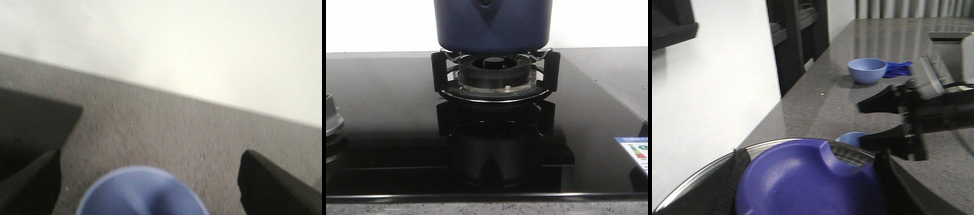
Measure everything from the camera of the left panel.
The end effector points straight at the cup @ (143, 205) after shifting 9 mm left and 87 mm down.
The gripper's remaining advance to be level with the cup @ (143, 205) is 72 mm.
